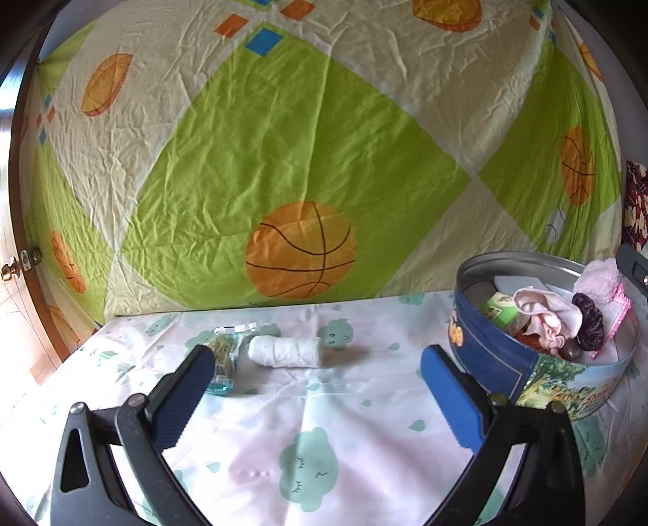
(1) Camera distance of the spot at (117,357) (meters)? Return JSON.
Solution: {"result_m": 0.277}
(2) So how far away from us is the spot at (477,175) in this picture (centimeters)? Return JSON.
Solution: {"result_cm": 26.9}
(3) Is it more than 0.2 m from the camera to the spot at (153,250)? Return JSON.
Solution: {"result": true}
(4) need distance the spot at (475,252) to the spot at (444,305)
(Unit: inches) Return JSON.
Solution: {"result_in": 4.3}
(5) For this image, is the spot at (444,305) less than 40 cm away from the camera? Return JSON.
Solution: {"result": true}
